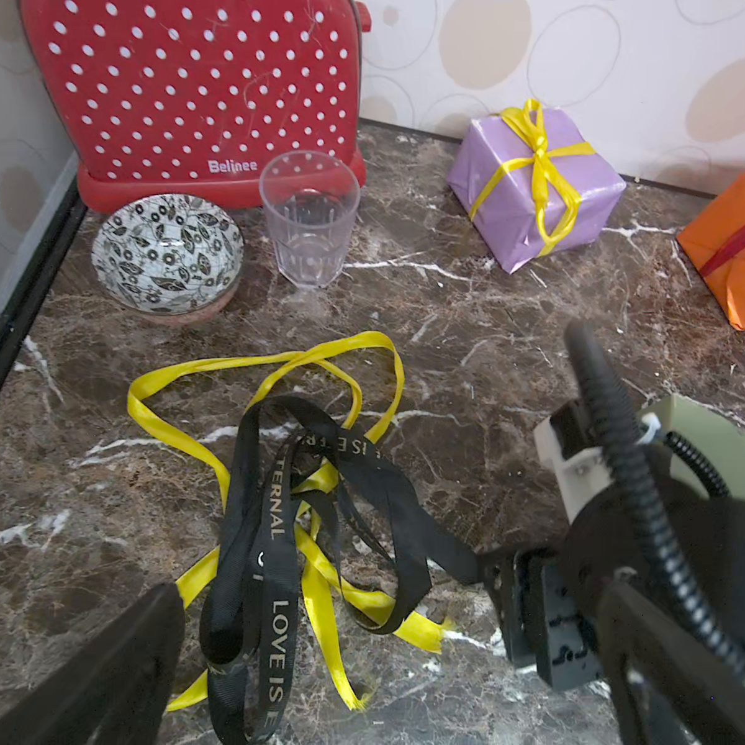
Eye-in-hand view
Which side edge of the image is the patterned bowl at pixel [166, 251] not close to, right or left?
Answer: right
If a text caption were centered exactly between the black lettered ribbon at pixel [275, 517] and the yellow bow, on which side of the caption would the yellow bow be: left or right?
Answer: right
If the picture loses rows of pixels from its top, does the yellow bow outlast the black lettered ribbon at pixel [275, 517]?
Answer: no
If this image were projected onto a thin translucent screen, which side of the yellow bow would the black lettered ribbon at pixel [275, 517] seem to be on, right or left, to someone standing behind the screen?
Answer: right
Does hugging the right side of the frame give less or more clearance from the patterned bowl at pixel [166, 251] than hugging the left side?
Answer: more
Sweeping upward from the bottom border of the picture, would the yellow bow be reached after the loose yellow ribbon at pixel [151, 384]?
Answer: yes
